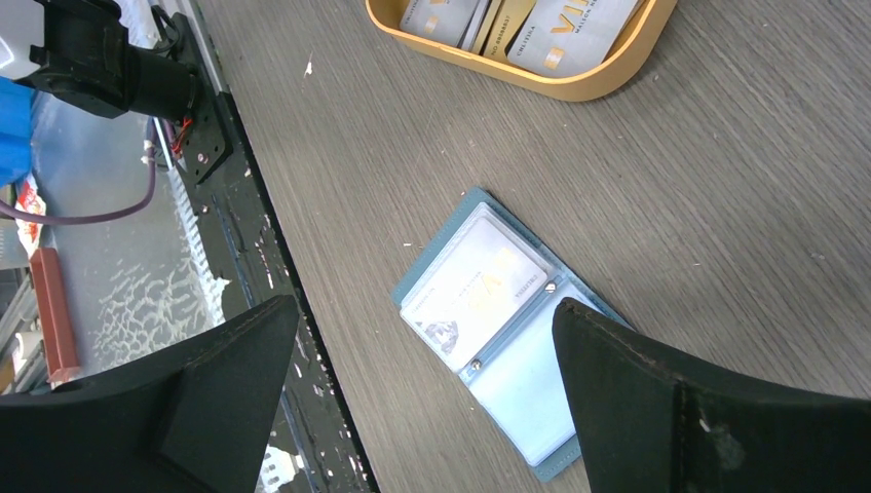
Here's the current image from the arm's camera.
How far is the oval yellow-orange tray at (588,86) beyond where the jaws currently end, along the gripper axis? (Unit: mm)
135 mm
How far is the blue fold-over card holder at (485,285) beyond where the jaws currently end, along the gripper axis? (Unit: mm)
78 mm
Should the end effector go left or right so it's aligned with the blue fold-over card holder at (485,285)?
Right
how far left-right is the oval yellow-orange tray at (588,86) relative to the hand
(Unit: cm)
Right 8.7 cm
